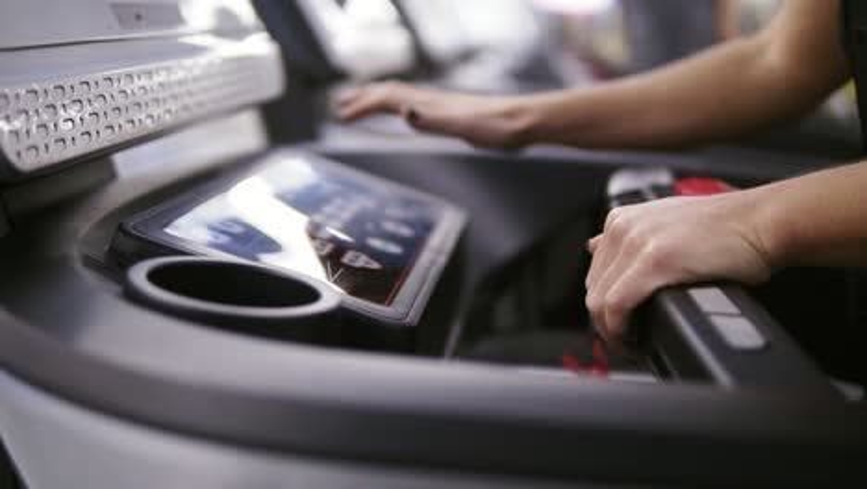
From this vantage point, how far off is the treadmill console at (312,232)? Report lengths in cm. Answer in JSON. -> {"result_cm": 71.1}
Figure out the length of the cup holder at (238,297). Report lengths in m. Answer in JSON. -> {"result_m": 0.100}
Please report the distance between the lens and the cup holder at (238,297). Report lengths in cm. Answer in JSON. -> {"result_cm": 58.2}
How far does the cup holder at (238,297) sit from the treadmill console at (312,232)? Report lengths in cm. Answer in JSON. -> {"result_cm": 13.5}
